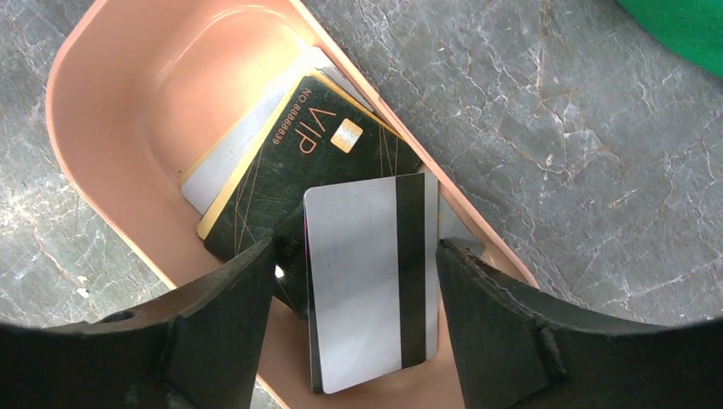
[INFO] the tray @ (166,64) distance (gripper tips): 4.3 in
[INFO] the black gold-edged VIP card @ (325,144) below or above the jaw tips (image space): above
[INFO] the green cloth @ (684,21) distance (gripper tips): 5.2 in
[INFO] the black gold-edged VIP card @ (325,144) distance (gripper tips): 1.7 in
